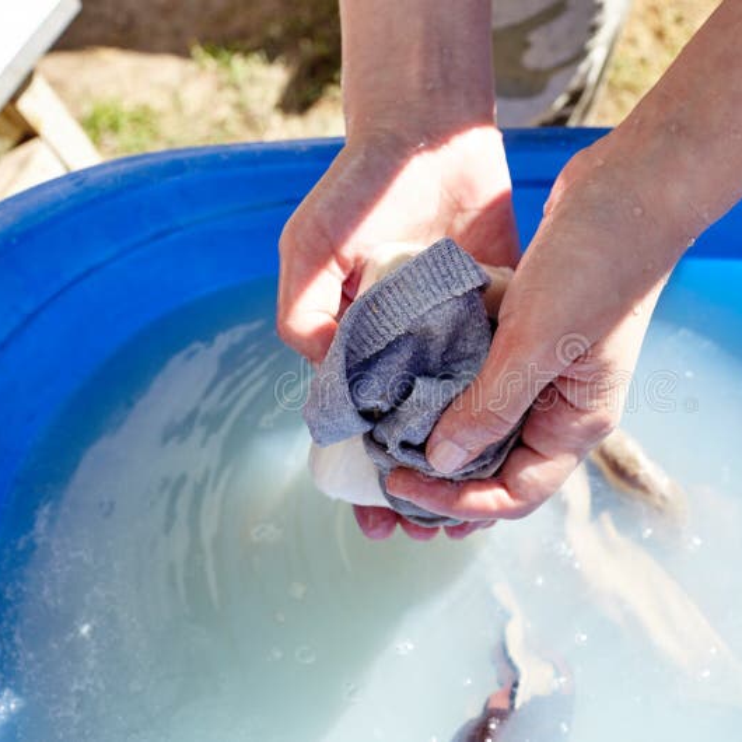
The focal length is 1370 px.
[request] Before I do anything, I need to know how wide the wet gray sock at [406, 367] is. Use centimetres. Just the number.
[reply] 9.1
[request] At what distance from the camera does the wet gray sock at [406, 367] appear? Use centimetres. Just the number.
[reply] 61.5
